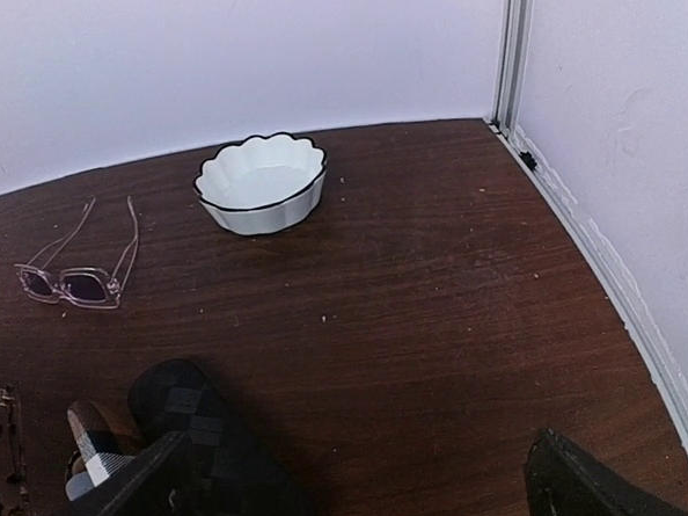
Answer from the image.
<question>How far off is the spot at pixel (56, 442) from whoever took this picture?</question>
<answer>Around 23.2 cm.</answer>
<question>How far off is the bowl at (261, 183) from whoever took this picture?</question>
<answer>Around 42.9 cm.</answer>
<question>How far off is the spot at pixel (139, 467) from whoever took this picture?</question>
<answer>Around 7.2 cm.</answer>
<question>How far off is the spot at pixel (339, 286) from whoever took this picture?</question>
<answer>Around 33.0 cm.</answer>
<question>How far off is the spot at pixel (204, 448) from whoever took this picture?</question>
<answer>Around 20.0 cm.</answer>
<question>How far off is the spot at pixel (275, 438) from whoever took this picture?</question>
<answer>Around 24.0 cm.</answer>
